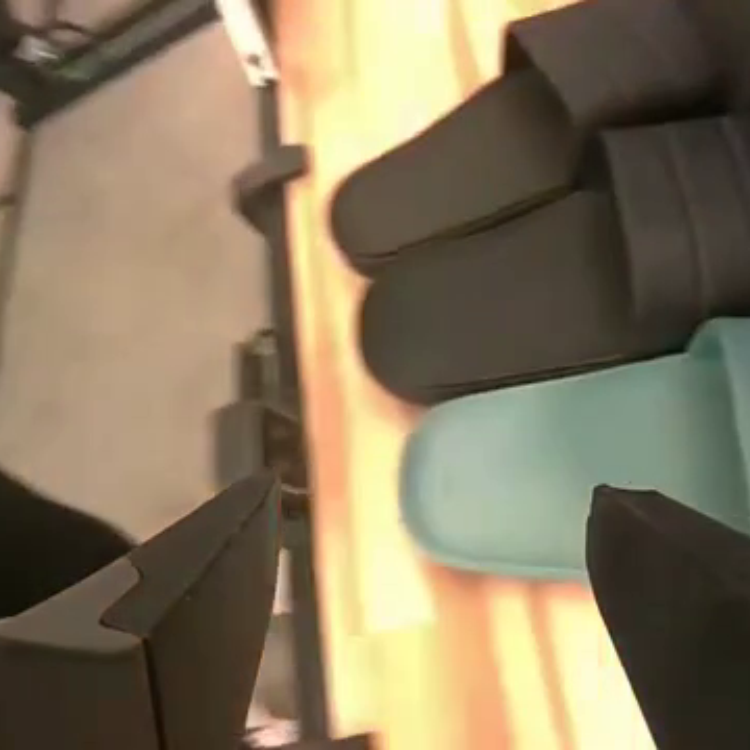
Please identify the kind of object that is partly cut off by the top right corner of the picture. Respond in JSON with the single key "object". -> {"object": "slide sandal"}
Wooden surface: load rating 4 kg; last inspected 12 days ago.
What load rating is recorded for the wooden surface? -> 4 kg
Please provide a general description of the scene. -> Several slide sandals lie side by side on a light wooden surface, with their open ends facing left. The two dark jaws of a gripper extend into view from the lower corners. To the left, beyond the edge of the surface, a plain floor and some dark equipment are visible.
Compute the distance between the fingertips and the teal slide @ [740, 440]. Round it. -> Distance is 0.15 m.
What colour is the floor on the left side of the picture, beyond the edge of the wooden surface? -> The floor there is beige.
